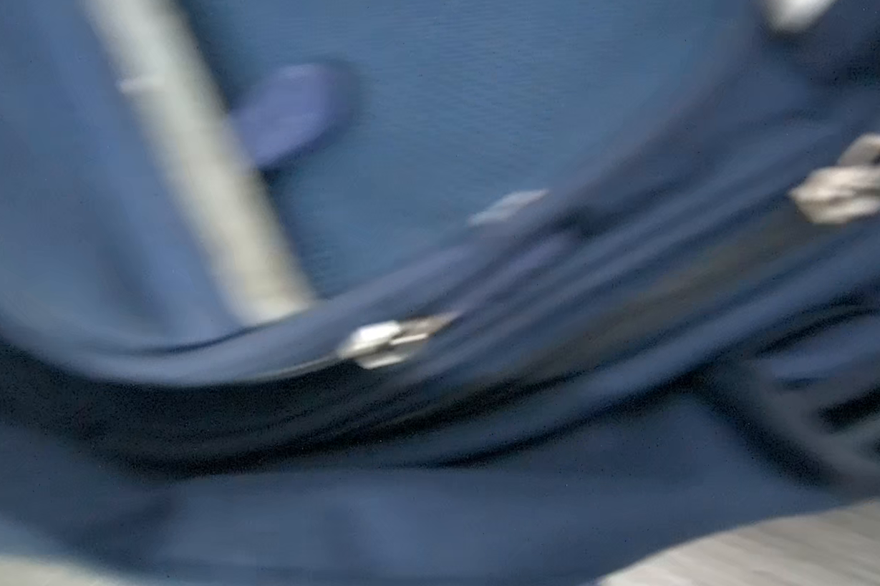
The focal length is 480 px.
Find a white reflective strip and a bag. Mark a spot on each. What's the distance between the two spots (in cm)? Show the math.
White reflective strip: at (170, 87), depth ≈ 7.3 cm
Bag: at (500, 147), depth ≈ 7.1 cm
Gap in the image plane ≈ 5.1 cm
Depth gap = 7.3 - 7.1 = 0.2 cm
Distance = √(gap in the image plane² + depth gap²) = √(5.1² + 0.2²) = 5.1 cm
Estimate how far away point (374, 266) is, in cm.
7.1
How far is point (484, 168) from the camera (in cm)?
7.2
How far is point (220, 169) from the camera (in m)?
0.072
